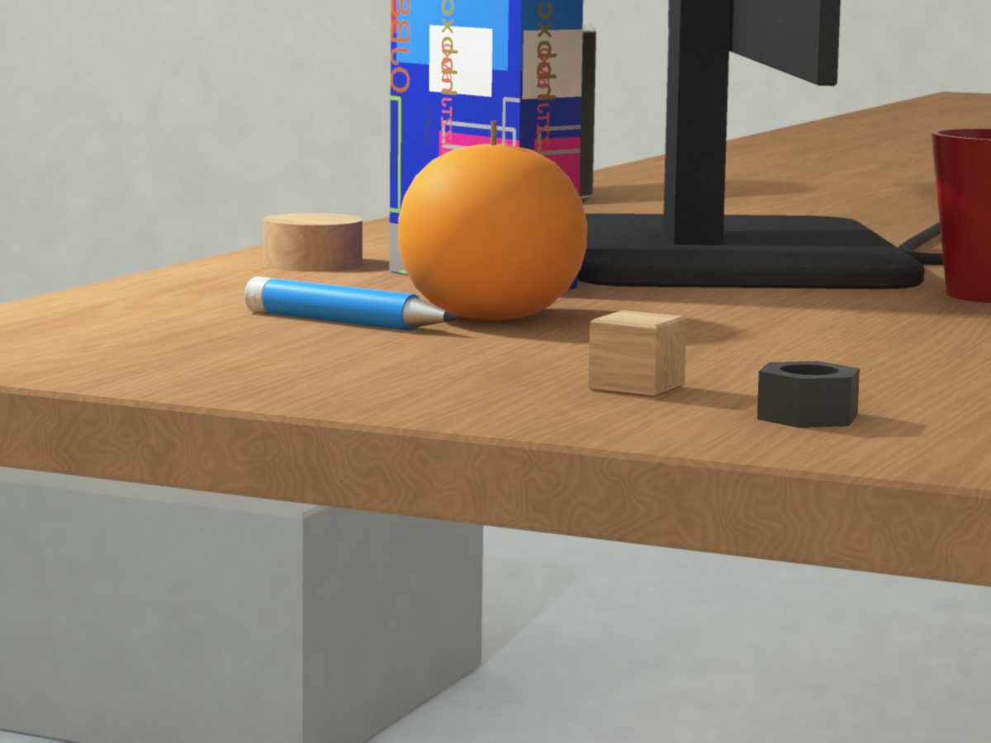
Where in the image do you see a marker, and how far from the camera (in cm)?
(342, 304), 101.4 cm

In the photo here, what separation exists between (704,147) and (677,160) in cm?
1.5

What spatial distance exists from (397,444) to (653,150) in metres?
3.098

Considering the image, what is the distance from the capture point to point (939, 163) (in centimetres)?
110.9

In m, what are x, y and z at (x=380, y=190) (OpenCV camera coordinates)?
(-0.183, -0.288, 3.830)

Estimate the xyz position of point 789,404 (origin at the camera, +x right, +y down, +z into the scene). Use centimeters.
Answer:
(10.0, 1.1, 82.0)

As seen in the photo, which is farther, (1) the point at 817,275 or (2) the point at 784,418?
(1) the point at 817,275

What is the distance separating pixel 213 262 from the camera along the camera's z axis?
1200 millimetres

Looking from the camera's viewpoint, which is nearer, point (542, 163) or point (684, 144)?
point (542, 163)

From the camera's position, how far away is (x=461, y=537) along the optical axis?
8.414ft

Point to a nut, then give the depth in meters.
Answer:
[808, 394], 0.817 meters

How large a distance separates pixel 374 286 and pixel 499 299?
136 mm

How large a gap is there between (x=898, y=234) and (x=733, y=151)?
51.8cm

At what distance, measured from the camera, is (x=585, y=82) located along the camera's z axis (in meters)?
1.470

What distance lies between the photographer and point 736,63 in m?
3.859

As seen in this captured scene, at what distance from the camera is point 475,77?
3.649 ft

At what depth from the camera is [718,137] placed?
3.968ft

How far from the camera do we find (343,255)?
1.179m

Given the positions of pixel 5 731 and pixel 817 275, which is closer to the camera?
pixel 817 275
